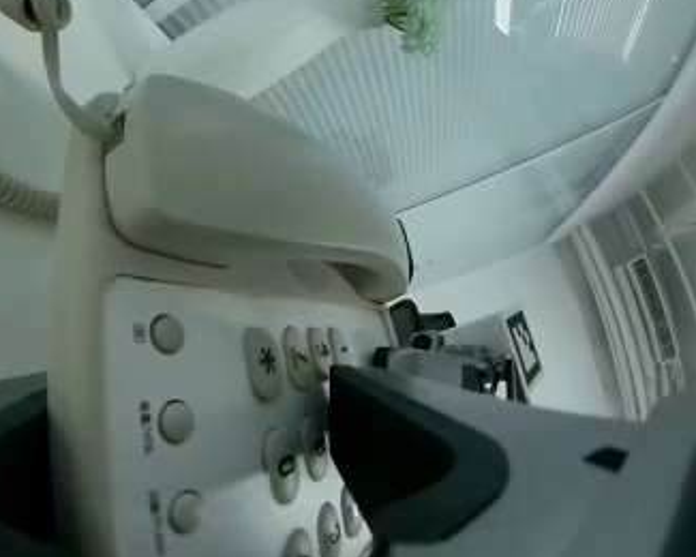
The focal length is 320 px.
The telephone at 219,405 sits 0.078 m from the camera.
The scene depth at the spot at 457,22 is 0.540 m.
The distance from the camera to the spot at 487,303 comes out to 3.283 m.
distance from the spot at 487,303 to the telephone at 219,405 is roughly 3.492 m
